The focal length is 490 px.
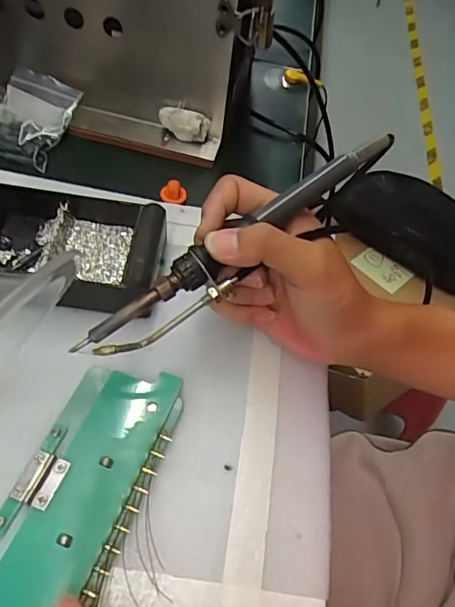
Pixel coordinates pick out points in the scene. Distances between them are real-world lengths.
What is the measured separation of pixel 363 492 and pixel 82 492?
221mm

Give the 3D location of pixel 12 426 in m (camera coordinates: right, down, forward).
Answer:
(-0.119, 0.068, 0.272)

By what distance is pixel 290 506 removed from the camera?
0.859 ft

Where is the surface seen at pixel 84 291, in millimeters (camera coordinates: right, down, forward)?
(-86, -7, 298)

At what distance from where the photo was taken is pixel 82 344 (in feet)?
0.852

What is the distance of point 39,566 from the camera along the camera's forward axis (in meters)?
0.224

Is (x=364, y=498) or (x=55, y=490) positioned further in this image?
(x=364, y=498)

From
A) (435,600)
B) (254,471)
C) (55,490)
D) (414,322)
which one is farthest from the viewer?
(435,600)

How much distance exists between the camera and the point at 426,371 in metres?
0.320

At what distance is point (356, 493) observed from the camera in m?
0.369

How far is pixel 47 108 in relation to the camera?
16.02 inches

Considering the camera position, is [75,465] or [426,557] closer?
[75,465]

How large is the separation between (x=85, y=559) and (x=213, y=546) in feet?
0.202

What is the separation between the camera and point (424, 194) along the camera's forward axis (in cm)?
68.0

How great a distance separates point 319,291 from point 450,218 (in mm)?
500

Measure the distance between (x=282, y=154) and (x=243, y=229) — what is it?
0.754 feet

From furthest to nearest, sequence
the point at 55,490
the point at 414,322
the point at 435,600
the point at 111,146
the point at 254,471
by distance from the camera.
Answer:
the point at 111,146 → the point at 435,600 → the point at 414,322 → the point at 254,471 → the point at 55,490

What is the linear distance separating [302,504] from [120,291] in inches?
6.35

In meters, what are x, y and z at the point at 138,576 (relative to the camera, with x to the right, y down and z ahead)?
(-0.043, 0.131, 0.233)

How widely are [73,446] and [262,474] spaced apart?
0.337 ft

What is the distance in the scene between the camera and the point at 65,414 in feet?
0.878

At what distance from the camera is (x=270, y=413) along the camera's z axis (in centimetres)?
29.3

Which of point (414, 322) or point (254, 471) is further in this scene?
point (414, 322)
